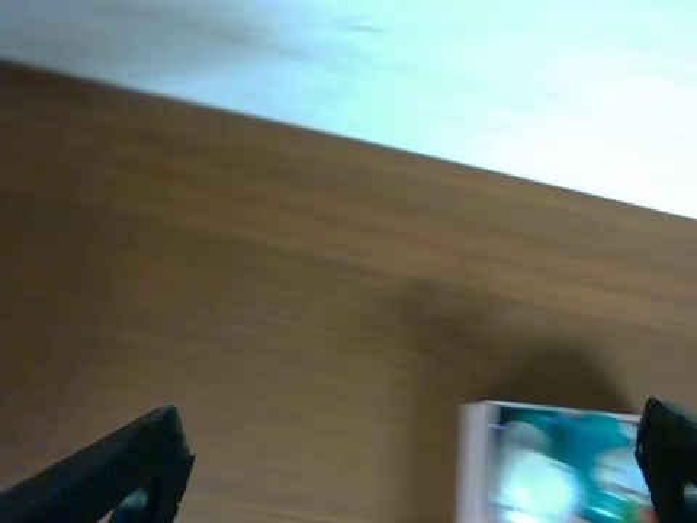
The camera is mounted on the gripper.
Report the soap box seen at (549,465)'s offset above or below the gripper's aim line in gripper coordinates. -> 8.3 inches down
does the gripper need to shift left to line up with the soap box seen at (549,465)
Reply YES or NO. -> NO
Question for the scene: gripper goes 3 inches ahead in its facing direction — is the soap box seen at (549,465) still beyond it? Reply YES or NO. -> YES
